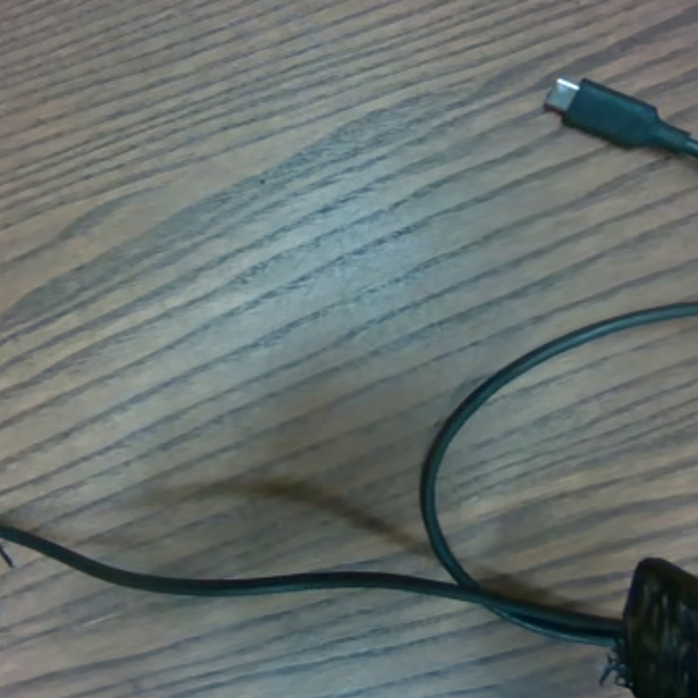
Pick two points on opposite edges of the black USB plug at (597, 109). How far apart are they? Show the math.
True size ≈ 4.1 cm
Endpoints: (551, 91), (683, 144)
Size in pixels = sqrt((683 - 551)^2 + (144 - 91)^2) = 142 px
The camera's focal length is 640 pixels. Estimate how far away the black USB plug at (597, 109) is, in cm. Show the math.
Distance = focal length * true size / size in pixels = 640 * 4.1 / 142 = 18.5 cm
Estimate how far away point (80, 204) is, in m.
0.196
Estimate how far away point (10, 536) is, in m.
0.191
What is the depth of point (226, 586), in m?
0.188
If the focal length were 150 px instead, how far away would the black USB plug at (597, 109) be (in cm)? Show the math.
Distance = focal length * true size / size in pixels = 150 * 4.1 / 142 = 4.3 cm
